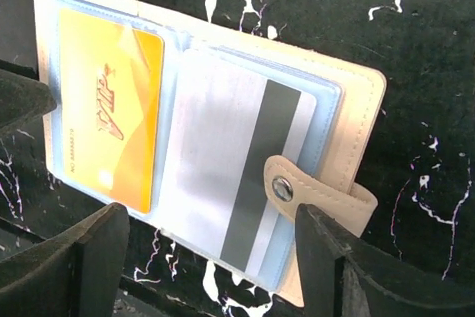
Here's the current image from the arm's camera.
If the orange-gold VIP card at (111,53) were picked up and set down at the card holder at (208,125), it would have traveled across the image to the right.
Along the image's vertical axis, the orange-gold VIP card at (111,53) is displaced from the card holder at (208,125) in this direction: up.
